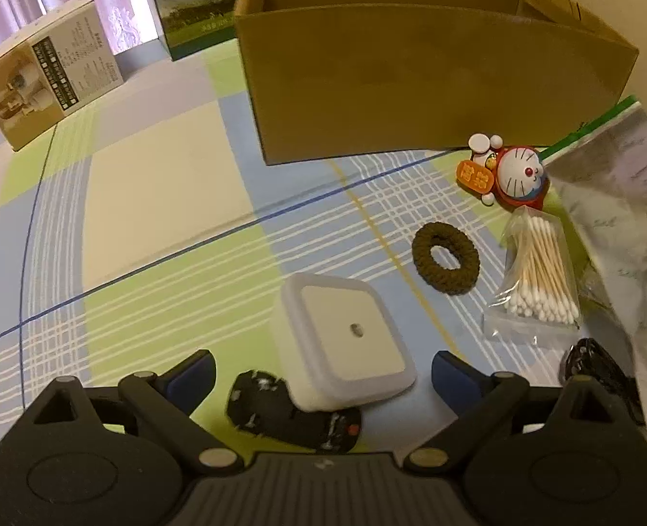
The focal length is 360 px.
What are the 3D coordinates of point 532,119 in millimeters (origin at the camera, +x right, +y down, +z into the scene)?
(179, -124, 255)

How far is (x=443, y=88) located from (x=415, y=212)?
9.4 cm

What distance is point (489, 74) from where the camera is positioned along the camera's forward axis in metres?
0.215

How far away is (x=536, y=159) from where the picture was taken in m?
0.215

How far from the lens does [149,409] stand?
0.074m

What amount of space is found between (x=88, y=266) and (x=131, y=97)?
0.798 ft

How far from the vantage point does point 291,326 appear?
15.3cm

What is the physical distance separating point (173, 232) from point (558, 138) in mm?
348

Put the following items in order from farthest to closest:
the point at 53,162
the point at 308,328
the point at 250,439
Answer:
the point at 53,162 → the point at 250,439 → the point at 308,328

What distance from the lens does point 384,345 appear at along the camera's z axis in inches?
6.42

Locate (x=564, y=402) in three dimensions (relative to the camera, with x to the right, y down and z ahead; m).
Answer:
(0.059, 0.034, 0.069)

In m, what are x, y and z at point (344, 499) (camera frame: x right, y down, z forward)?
(0.004, 0.039, 0.050)

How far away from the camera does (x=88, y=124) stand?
340mm

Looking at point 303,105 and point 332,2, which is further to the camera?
point 332,2

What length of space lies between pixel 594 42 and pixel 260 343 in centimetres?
32.9

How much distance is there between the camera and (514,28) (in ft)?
0.589

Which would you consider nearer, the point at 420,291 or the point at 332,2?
the point at 420,291

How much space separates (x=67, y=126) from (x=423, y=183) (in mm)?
420

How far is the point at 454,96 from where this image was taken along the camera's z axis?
9.20 inches

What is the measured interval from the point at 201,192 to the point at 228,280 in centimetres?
8.6

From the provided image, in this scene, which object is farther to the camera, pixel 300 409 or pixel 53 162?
pixel 53 162

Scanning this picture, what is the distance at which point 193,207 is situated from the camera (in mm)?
261

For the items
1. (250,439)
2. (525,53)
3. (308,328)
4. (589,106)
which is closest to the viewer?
(308,328)
